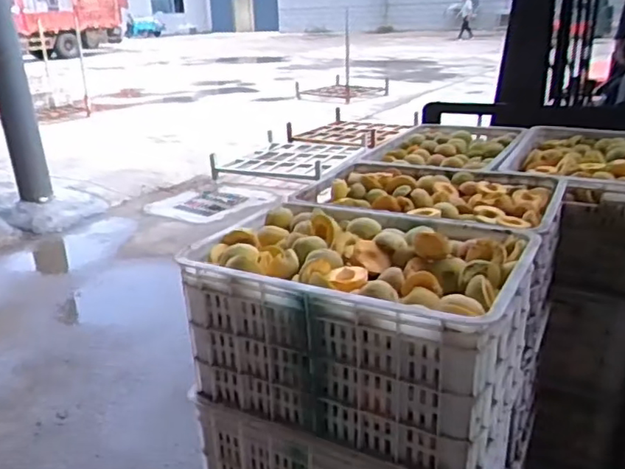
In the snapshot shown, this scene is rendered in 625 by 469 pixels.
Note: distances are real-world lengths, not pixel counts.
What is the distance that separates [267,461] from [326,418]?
152mm

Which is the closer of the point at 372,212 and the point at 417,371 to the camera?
the point at 417,371

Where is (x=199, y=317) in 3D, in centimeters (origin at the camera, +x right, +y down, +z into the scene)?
(-18.4, 13.5, 94.5)

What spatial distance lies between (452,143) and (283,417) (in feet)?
3.213

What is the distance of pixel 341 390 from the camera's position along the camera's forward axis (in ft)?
2.789

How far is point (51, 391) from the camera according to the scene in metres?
2.356

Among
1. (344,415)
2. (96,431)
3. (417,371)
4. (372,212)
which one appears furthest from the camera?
(96,431)

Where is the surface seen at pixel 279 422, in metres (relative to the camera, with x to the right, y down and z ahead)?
(-0.052, 0.299, 0.924)

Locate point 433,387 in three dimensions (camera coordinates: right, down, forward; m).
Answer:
(0.157, 0.199, 0.760)

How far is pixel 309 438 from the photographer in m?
0.890

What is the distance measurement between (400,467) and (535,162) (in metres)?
0.891

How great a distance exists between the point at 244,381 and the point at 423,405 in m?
0.306

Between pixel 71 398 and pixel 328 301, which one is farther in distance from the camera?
pixel 71 398

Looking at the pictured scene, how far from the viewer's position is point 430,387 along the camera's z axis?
2.508 feet

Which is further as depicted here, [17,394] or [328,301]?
[17,394]

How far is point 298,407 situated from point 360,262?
24.3 cm

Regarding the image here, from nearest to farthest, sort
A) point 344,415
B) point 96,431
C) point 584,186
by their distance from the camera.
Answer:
point 344,415, point 584,186, point 96,431

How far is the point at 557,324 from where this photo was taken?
140.5 centimetres

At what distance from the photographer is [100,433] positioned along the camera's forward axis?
222.9 cm

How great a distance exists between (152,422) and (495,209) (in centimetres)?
168.2

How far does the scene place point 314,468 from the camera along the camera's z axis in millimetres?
906

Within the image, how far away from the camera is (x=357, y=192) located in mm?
1256

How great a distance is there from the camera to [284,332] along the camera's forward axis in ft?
2.861
